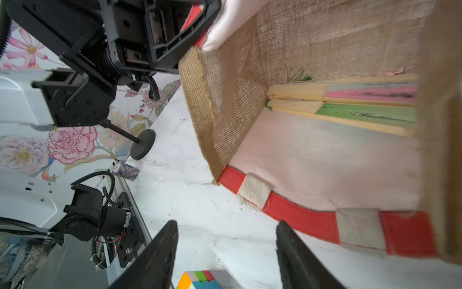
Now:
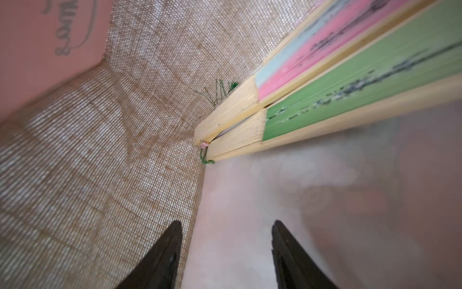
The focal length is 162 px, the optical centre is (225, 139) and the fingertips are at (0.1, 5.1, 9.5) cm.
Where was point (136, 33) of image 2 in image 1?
[286, 11]
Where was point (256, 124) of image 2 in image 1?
[315, 106]
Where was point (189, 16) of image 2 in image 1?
[319, 27]
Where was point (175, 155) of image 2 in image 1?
[256, 90]
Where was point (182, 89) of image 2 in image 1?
[280, 57]
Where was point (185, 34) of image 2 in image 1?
[309, 33]
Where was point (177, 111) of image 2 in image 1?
[264, 66]
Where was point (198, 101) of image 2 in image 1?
[281, 70]
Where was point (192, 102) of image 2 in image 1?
[277, 68]
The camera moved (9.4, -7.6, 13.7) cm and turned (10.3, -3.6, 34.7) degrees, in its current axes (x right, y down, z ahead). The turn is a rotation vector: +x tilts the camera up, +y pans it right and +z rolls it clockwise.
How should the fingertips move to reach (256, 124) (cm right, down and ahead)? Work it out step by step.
Match in image 1: (315, 106)
Lens distortion: small
Corrected for the turn = (315, 106) rotated by (-10.3, 3.6, -34.7) degrees = (297, 86)
Disparity in x = 297 − 256 = 41 px
Pixels from centre = 297 − 225 = 72 px
Depth = (focal length × move right − pixels from centre × move ahead) / disparity = (162 × 9.4 − 72 × 13.7) / 41 = (1522.8 − 986.4) / 41 = 536.4 / 41 = 13.1 cm
Right of the camera = (x − centre x) × depth / focal length = (256 − 225) × 13.1 / 162 = 2.5 cm
Down from the camera = (y − centre y) × depth / focal length = (124 − 139) × 13.1 / 162 = -1.2 cm
From the fingertips = (right, down, depth) − fingertips = (2.5, -1.2, 13.1) − (0.1, 5.1, 9.5) = (2.4, -6.3, 3.6) cm
Between the fingers? no
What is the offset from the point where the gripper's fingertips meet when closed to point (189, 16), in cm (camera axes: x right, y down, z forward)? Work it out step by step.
Match in image 1: (319, 27)
Lens distortion: small, but non-square pixels can throw off triangulation
Depth by eye ≈ 15.5 cm
Right of the camera ≈ -3.5 cm
Down from the camera ≈ -11.0 cm
From the fingertips = (right, down, depth) − fingertips = (-3.5, -11.0, 15.5) − (0.1, 5.1, 9.5) = (-3.6, -16.1, 6.0) cm
Between the fingers? no
